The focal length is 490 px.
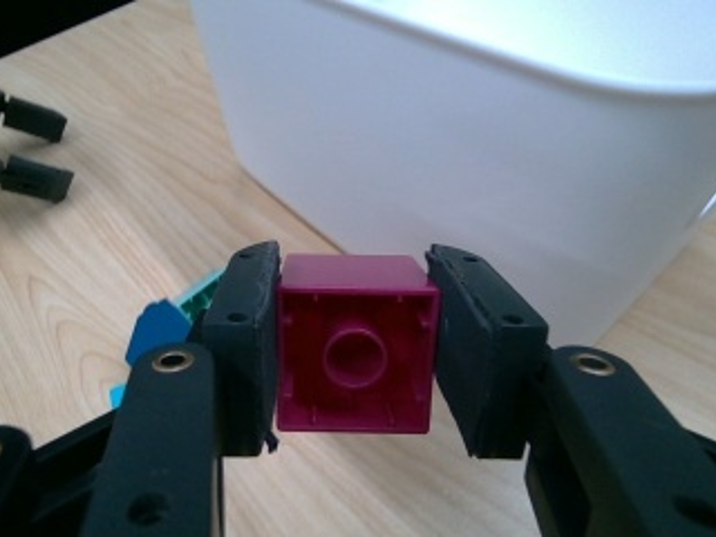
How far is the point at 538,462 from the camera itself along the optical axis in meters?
0.074

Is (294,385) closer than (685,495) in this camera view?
No

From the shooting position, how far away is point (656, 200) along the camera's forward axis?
0.439 ft

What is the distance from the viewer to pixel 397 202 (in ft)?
0.652

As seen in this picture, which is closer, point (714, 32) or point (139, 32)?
point (714, 32)

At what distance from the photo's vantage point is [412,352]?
0.324 ft

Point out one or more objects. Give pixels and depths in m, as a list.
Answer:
- magenta block [356, 341]: 0.098 m
- bin wall [513, 157]: 0.142 m

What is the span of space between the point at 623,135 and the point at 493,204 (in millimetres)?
46

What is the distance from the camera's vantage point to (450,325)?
0.092 metres

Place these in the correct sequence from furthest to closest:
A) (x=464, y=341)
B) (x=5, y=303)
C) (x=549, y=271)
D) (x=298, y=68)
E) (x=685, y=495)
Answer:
(x=5, y=303) > (x=298, y=68) > (x=549, y=271) > (x=464, y=341) > (x=685, y=495)

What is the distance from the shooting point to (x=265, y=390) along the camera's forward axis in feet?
0.258

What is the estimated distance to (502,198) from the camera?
0.156 meters

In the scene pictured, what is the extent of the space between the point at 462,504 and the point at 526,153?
0.136 meters

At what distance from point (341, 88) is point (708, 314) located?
20.6 cm

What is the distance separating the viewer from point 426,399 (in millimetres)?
99

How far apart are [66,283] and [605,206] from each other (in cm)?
27.6

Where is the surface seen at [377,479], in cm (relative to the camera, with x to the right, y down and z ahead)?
(0.7, 8.7, 20.0)

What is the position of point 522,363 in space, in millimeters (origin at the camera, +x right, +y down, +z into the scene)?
(25, 15, 77)
